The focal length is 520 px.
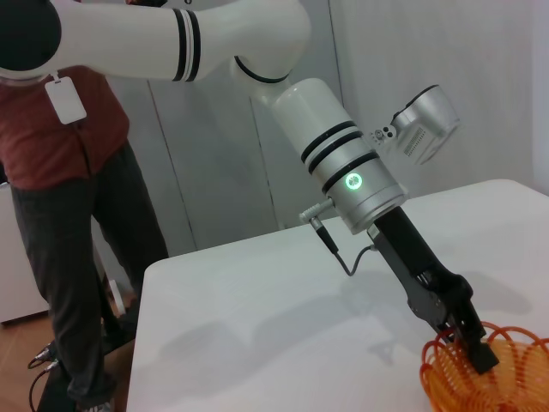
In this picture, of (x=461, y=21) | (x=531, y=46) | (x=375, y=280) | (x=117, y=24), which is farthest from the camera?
(x=461, y=21)

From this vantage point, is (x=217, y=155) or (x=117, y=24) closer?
(x=117, y=24)

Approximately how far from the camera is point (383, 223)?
0.442 m

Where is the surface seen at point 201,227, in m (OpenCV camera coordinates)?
(-0.335, 0.086, 2.199)

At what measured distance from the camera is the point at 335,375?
49.8 centimetres

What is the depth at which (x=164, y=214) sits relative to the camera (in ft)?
7.070

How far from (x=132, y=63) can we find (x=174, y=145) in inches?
64.68

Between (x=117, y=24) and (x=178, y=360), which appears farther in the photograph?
(x=178, y=360)

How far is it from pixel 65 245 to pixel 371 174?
100.3cm

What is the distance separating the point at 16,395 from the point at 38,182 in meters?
0.970

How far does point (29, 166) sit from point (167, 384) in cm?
79.3

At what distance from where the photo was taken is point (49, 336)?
2.073 meters

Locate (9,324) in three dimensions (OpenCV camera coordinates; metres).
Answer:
(-1.137, 0.493, 2.205)

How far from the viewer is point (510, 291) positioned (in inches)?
22.91

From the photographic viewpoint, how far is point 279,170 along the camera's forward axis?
2134mm

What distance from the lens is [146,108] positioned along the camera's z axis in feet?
6.501

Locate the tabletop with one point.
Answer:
(258, 300)

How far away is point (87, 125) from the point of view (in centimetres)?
120.9
